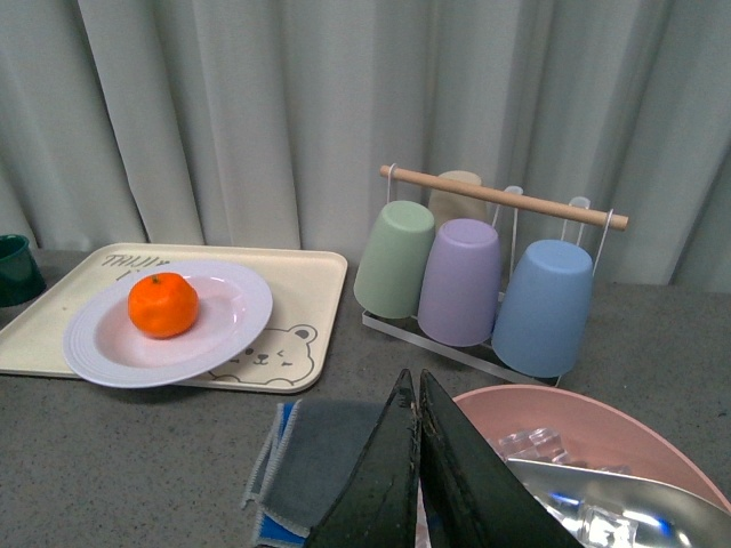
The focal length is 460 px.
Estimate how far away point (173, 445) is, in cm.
40.6
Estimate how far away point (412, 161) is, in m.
0.582
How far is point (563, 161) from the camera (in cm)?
57.4
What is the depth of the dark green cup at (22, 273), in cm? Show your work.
Actual size ≈ 9.0 cm
Endpoints: (22, 235), (22, 303)
Size in pixels = 303 - 235 = 68 px
Distance = focal length * actual size / size in pixels = 460 * 9.0 / 68 = 60.9 cm
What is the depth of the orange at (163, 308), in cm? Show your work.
Actual size ≈ 7.3 cm
Endpoints: (163, 273), (163, 337)
Size in pixels = 337 - 273 = 64 px
Distance = focal length * actual size / size in pixels = 460 * 7.3 / 64 = 52.5 cm
